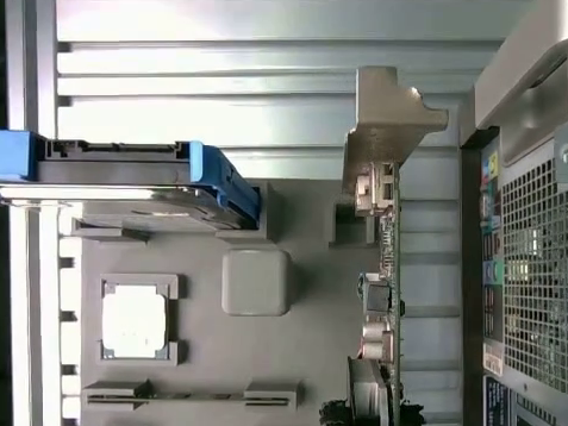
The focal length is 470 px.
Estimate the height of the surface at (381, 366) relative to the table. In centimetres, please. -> 18 cm.
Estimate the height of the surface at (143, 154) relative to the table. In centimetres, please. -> 15 cm.
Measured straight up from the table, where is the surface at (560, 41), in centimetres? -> 15 cm.
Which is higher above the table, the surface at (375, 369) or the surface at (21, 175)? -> The surface at (375, 369).
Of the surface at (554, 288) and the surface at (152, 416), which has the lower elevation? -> The surface at (152, 416).
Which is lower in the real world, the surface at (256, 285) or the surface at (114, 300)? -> The surface at (114, 300).
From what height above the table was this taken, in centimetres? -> 34 cm.
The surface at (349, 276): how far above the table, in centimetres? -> 0 cm.
